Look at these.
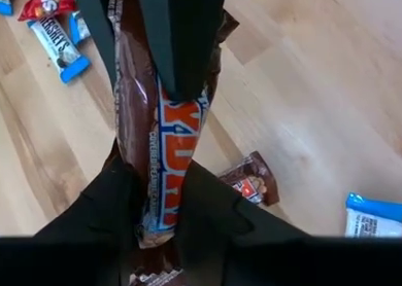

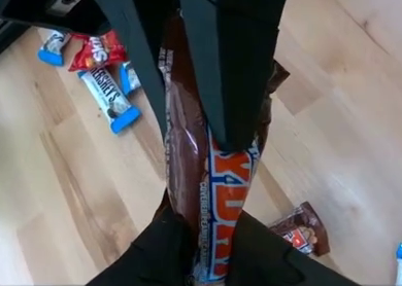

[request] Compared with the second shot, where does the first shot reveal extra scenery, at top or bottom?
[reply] bottom
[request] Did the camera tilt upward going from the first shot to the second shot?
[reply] yes
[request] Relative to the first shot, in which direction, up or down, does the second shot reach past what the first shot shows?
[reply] up
